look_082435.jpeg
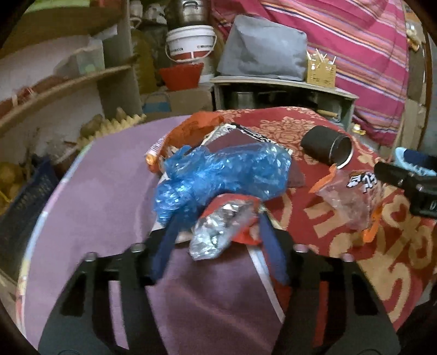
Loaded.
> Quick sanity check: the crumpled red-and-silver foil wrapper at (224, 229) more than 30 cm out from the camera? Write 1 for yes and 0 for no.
0
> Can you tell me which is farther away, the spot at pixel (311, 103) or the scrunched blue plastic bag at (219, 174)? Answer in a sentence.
The spot at pixel (311, 103) is the farther one.
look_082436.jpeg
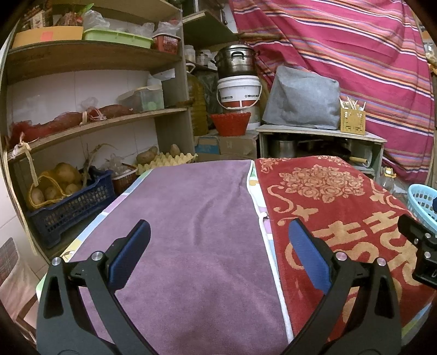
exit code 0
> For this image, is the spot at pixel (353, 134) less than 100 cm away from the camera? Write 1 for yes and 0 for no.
1
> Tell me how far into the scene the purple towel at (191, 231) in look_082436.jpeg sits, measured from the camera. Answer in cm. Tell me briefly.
Approximately 26.1 cm.
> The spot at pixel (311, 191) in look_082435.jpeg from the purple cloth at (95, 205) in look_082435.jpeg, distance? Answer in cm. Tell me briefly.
About 28.3 cm.
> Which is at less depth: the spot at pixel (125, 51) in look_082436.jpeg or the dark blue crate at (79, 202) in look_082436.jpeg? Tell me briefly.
Looks like the dark blue crate at (79, 202) in look_082436.jpeg.
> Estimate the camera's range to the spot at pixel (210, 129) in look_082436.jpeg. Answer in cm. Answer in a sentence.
It's 119.3 cm away.
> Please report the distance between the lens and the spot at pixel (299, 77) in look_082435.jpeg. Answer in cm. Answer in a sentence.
It's roughly 68.5 cm from the lens.
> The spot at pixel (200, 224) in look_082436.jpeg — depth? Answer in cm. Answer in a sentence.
I'd estimate 27.9 cm.
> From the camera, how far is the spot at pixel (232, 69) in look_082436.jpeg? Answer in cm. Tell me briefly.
Around 93.1 cm.
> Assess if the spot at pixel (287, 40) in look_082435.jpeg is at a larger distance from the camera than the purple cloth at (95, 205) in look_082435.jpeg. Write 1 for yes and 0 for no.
1
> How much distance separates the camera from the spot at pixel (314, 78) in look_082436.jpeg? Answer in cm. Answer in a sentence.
It's about 72.1 cm away.
